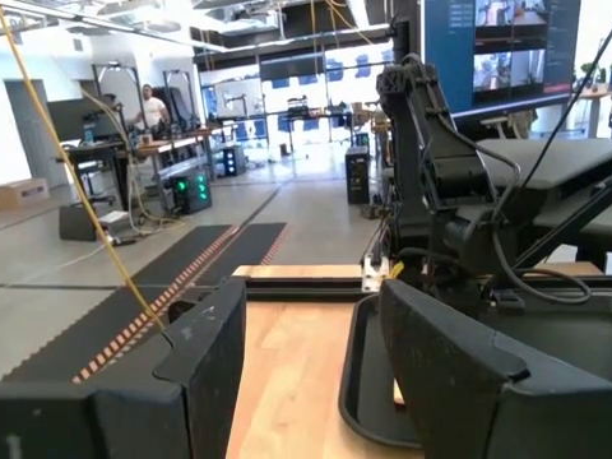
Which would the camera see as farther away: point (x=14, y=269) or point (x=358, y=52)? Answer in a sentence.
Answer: Point (x=358, y=52) is more distant.
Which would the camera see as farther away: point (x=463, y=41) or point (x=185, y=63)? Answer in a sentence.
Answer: Point (x=185, y=63) is more distant.
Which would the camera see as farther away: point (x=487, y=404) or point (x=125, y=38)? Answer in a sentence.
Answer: Point (x=125, y=38) is more distant.
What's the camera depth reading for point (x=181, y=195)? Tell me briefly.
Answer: Somewhere near 4.87 m.
